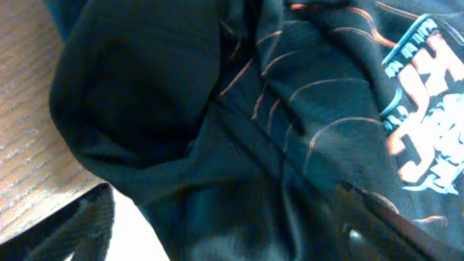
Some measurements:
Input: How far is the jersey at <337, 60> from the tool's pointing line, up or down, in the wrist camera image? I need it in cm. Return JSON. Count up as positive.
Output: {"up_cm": 4.1}
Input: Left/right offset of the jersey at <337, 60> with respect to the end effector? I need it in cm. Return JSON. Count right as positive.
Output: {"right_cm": 4.4}
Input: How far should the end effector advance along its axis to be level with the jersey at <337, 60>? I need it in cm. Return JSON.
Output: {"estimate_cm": 3.3}
